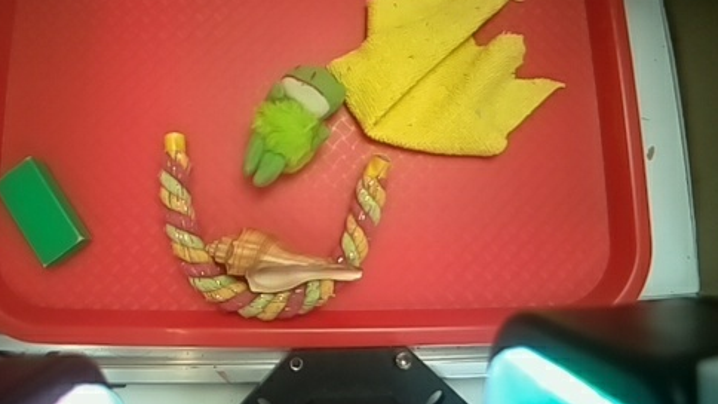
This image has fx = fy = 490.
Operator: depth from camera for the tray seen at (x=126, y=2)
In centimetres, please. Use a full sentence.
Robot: Seen from the camera, the tray seen at (x=126, y=2) lies at a depth of 30.5 cm.
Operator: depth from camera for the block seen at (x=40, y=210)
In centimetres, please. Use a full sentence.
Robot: Seen from the camera, the block seen at (x=40, y=210) lies at a depth of 27.8 cm.
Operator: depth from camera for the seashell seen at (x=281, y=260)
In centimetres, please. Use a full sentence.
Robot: Seen from the camera, the seashell seen at (x=281, y=260) lies at a depth of 26.5 cm.
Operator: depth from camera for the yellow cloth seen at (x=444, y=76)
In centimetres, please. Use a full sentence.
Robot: Seen from the camera, the yellow cloth seen at (x=444, y=76) lies at a depth of 29.3 cm.
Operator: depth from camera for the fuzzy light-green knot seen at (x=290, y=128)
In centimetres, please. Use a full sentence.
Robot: Seen from the camera, the fuzzy light-green knot seen at (x=290, y=128) lies at a depth of 26.3 cm.
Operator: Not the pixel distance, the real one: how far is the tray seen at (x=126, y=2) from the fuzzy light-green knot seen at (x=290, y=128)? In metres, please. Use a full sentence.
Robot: The 3D distance between the tray seen at (x=126, y=2) and the fuzzy light-green knot seen at (x=290, y=128) comes to 0.142 m.
